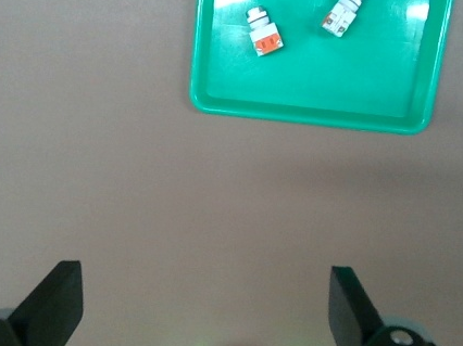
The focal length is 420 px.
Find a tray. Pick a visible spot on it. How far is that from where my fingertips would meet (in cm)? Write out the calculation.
Where the fingertips would meet: at (206, 290), depth ≈ 16.4 cm
Tray: at (371, 78), depth ≈ 59.8 cm
Forward = object depth − fingertip depth = 59.8 − 16.4 = 43.4 cm
Right of the fingertips ≈ 20.7 cm
Down from the fingertips ≈ -13.8 cm
Total distance = √(forward² + right² + down²) = √(43.4² + 20.7² + (-13.8)²) = 50.0 cm
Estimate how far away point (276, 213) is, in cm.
64.5
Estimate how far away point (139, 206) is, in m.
0.658
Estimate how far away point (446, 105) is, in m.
0.597
